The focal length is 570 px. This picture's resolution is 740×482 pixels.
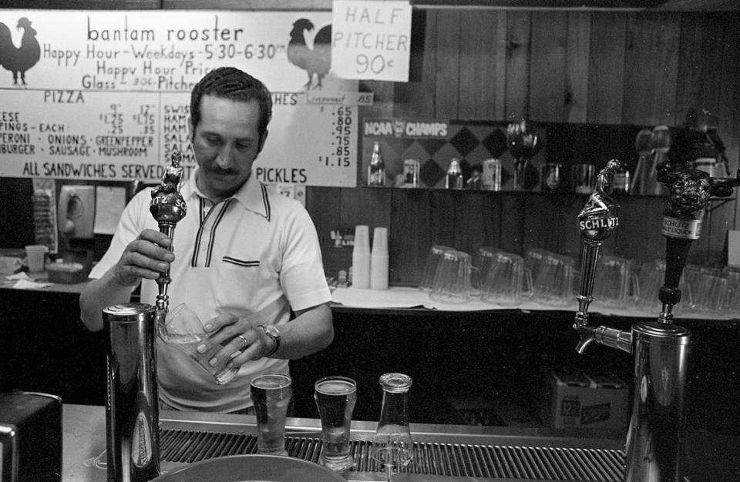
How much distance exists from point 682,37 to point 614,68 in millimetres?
385

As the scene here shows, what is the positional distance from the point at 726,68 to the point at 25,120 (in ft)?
12.7

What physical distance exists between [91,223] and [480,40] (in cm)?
237

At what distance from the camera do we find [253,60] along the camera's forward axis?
3.07 metres

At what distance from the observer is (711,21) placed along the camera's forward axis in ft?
9.99

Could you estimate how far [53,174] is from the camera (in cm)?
321

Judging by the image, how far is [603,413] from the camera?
262cm

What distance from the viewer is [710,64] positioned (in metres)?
3.08

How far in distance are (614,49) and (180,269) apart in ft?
8.50

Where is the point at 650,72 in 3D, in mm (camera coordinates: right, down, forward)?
(1517, -912, 3090)

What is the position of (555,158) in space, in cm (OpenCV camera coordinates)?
(100, -45, 309)

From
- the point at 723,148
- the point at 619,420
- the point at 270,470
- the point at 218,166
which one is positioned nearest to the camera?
the point at 270,470

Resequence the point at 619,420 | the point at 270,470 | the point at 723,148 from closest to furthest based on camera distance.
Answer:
the point at 270,470, the point at 619,420, the point at 723,148

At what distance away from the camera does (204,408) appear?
160cm

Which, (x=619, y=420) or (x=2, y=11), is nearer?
(x=619, y=420)

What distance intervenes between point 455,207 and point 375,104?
720mm

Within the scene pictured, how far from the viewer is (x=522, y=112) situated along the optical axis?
10.2 feet

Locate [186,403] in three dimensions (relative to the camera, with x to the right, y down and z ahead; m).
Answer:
(-0.51, 0.45, 1.59)

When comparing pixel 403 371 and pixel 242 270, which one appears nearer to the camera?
pixel 242 270

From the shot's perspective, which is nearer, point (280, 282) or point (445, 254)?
point (280, 282)

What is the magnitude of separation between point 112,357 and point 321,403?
0.33 meters

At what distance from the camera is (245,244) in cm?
172

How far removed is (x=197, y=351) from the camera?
968 millimetres
